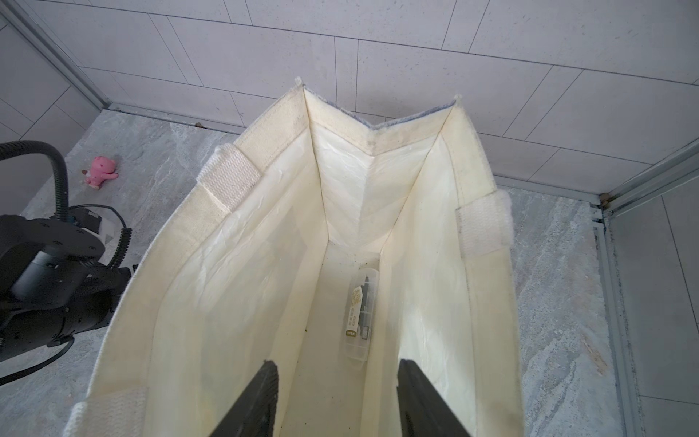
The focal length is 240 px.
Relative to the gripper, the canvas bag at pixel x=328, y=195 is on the left.
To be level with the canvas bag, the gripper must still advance 9 in.
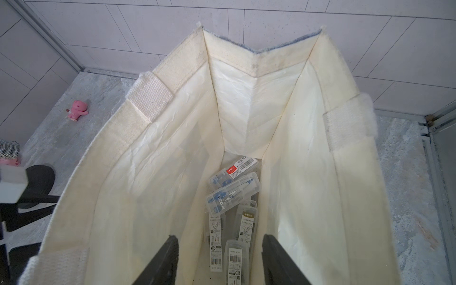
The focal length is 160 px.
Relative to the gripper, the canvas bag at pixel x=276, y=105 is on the right.
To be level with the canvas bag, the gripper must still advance 7 in.
